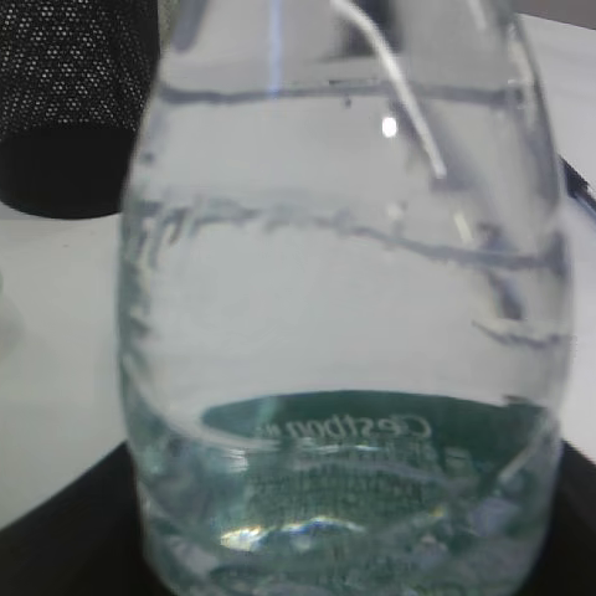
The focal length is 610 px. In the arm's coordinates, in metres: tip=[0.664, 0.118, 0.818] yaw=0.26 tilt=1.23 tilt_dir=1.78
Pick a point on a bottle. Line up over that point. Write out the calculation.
Bottle: pixel (344, 267)
Going straight down, the gripper lands at: (304, 577)
Offset right in the image ≈ 0.011 m
Offset up in the image ≈ 0.126 m
Image right, in the arm's axes = (cos(yaw), sin(yaw)) = (cos(0.26), sin(0.26)) = (0.966, 0.257)
Image up, in the arm's axes = (-sin(yaw), cos(yaw)) = (-0.257, 0.966)
Move = offset right × image right + offset up × image up = 0.011 × (0.966, 0.257) + 0.126 × (-0.257, 0.966) = (-0.022, 0.125) m
Goal = tip + move = (0.664, 0.118) + (-0.022, 0.125) = (0.642, 0.243) m
Length of the move = √((-0.022)² + 0.125²) = 0.127 m
Lined up to begin with (within 0.02 m)? 0.127 ≥ 0.02, so no
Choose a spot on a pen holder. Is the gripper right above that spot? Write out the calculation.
Pen holder: pixel (57, 73)
Going straight down, the gripper lands at: (304, 577)
Offset right in the image ≈ -0.105 m
Offset up in the image ≈ 0.150 m
Image right, in the arm's axes = (cos(yaw), sin(yaw)) = (cos(0.26), sin(0.26)) = (0.966, 0.257)
Image up, in the arm's axes = (-sin(yaw), cos(yaw)) = (-0.257, 0.966)
Move = offset right × image right + offset up × image up = -0.105 × (0.966, 0.257) + 0.150 × (-0.257, 0.966) = (-0.140, 0.118) m
Goal = tip + move = (0.664, 0.118) + (-0.140, 0.118) = (0.524, 0.236) m
Length of the move = √((-0.140)² + 0.118²) = 0.183 m
Lined up (within 0.02 m)? 0.183 ≥ 0.02, so no
